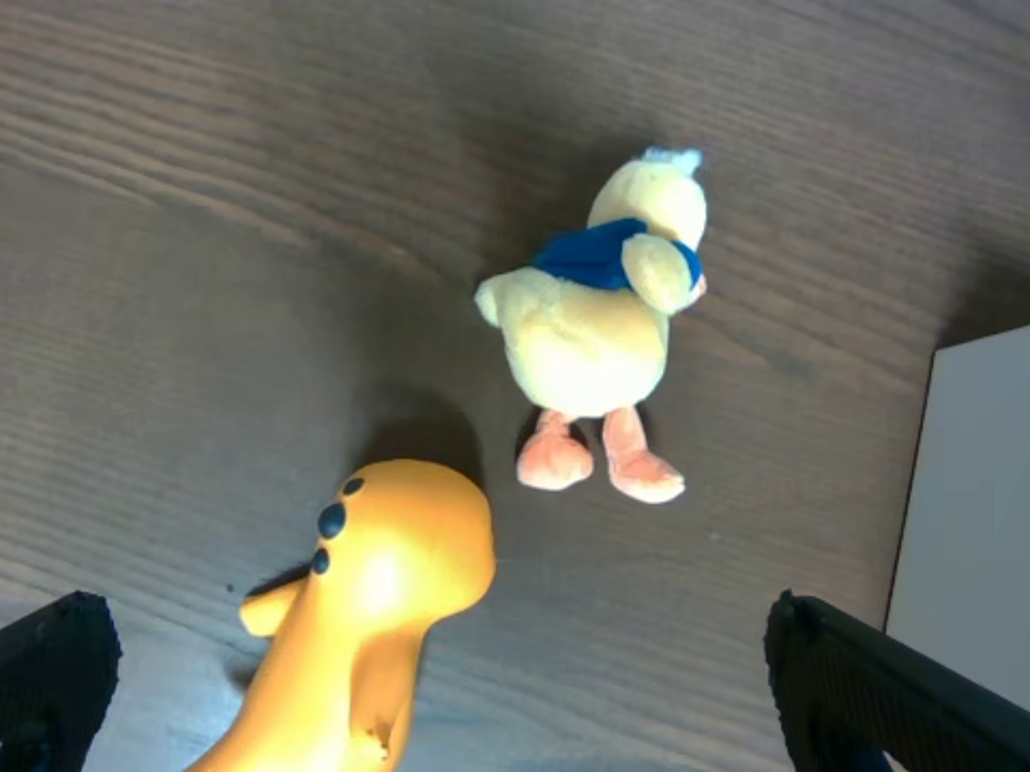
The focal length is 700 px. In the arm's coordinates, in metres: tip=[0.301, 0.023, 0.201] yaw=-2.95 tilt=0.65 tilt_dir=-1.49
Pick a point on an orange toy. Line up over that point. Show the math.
Orange toy: at (402, 567)
Where the gripper would land: (397, 564)
Gap right in the picture ≈ 0.002 m
Gap up in the picture ≈ 0.000 m
Picture right, in the arm's axes = (cos(yaw), sin(yaw)) = (cos(-2.95), sin(-2.95)) = (-0.982, -0.190)
Picture up, in the arm's axes = (-sin(yaw), cos(yaw)) = (0.190, -0.982)
Move = gap right · picture right + gap up · picture up = 0.002 · (-0.982, -0.190) + 0.000 · (0.190, -0.982) = (-0.002, 0.000) m
Target = tip + move = (0.301, 0.023) + (-0.002, 0.000) = (0.299, 0.023) m
Distance to move = √((-0.002)² + 0.000²) = 0.002 m
Already lined up (within 0.02 m)? 0.002 < 0.02, so yes
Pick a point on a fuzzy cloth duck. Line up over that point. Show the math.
Fuzzy cloth duck: at (584, 307)
Where the gripper would land: (397, 564)
Gap right in the picture ≈ 0.069 m
Gap up in the picture ≈ 0.094 m
Picture right, in the arm's axes = (cos(yaw), sin(yaw)) = (cos(-2.95), sin(-2.95)) = (-0.982, -0.190)
Picture up, in the arm's axes = (-sin(yaw), cos(yaw)) = (0.190, -0.982)
Move = gap right · picture right + gap up · picture up = 0.069 · (-0.982, -0.190) + 0.094 · (0.190, -0.982) = (-0.050, -0.105) m
Target = tip + move = (0.301, 0.023) + (-0.050, -0.105) = (0.251, -0.082) m
Distance to move = √((-0.050)² + (-0.105)²) = 0.116 m
Already lined up (within 0.02 m)? 0.116 ≥ 0.02, so no
